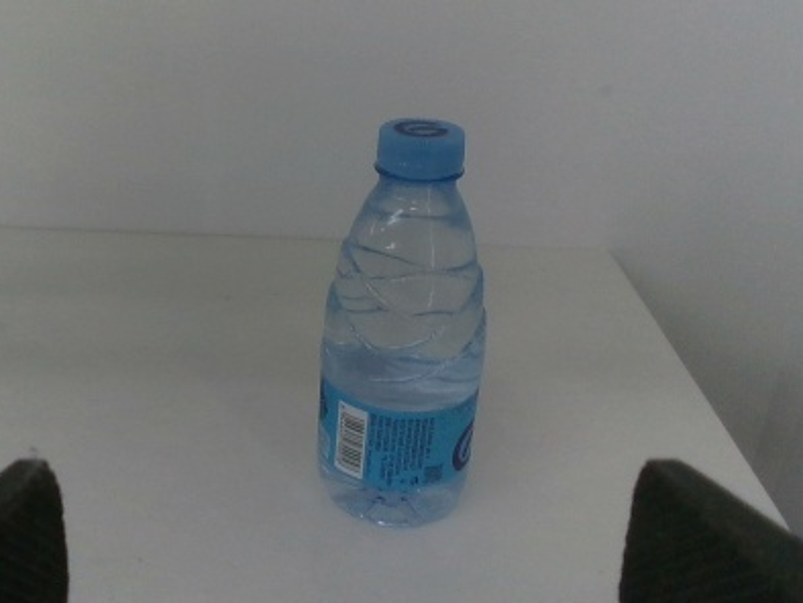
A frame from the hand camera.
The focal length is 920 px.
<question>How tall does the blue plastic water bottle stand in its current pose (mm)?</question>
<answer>160 mm.</answer>
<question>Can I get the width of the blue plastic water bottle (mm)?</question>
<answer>62 mm.</answer>
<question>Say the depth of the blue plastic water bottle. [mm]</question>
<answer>347 mm.</answer>
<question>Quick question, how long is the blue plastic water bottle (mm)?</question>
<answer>163 mm.</answer>
